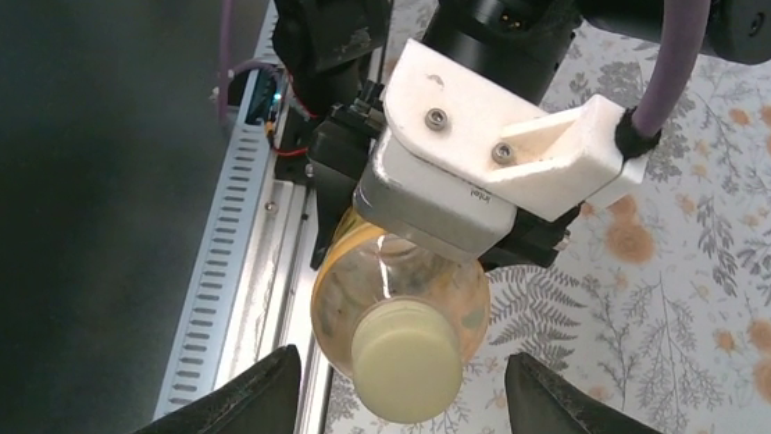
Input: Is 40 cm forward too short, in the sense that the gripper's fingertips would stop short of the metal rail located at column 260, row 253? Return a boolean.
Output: false
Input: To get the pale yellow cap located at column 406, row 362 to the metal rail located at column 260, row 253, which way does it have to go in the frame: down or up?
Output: up
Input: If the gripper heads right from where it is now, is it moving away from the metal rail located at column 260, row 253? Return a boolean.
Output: true
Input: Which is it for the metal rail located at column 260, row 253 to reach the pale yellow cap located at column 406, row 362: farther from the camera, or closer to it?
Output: closer
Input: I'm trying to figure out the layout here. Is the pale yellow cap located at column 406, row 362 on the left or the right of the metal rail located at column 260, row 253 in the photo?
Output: right
